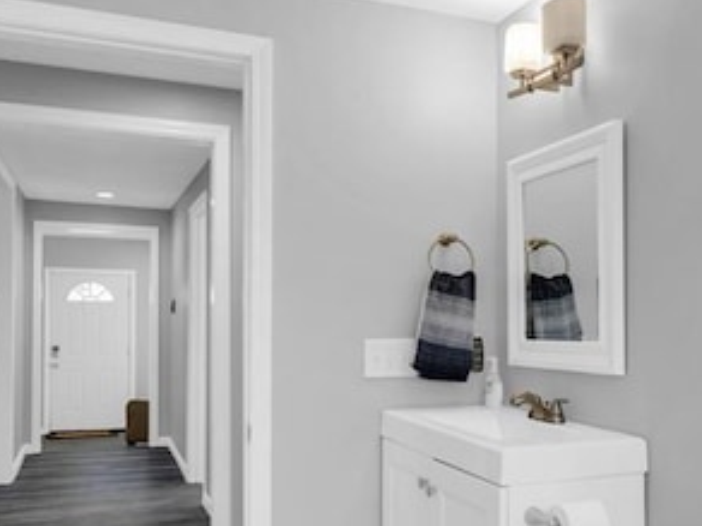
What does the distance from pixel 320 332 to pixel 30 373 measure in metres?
5.53

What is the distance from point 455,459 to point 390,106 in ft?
3.97

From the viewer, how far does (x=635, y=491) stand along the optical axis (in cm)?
186

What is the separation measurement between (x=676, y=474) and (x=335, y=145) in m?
1.43

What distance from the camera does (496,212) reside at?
269 centimetres

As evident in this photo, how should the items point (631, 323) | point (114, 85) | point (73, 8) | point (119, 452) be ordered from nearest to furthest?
point (631, 323)
point (73, 8)
point (114, 85)
point (119, 452)

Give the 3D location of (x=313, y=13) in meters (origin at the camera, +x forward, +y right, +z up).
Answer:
(2.55, -0.11, 0.78)

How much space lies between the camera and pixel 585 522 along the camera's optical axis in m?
1.67

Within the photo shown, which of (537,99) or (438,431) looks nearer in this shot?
(438,431)

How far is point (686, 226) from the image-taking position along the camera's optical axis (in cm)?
179

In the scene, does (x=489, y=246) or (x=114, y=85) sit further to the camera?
(x=114, y=85)

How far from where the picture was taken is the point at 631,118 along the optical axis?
6.57 ft

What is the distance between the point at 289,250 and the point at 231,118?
1401 millimetres

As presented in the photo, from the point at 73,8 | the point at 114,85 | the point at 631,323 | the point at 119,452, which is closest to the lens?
the point at 631,323

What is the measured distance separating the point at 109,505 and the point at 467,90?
12.7 ft

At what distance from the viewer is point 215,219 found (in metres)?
3.79

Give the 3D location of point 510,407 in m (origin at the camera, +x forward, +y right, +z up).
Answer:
(2.50, 0.53, -0.47)

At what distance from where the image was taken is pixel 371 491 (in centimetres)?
250

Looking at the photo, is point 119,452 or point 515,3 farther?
point 119,452

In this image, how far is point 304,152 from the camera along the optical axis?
2.51m

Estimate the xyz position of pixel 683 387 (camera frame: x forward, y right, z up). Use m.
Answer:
(1.77, 0.80, -0.30)

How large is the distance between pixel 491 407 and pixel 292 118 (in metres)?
1.12

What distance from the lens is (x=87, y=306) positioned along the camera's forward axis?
28.9 ft
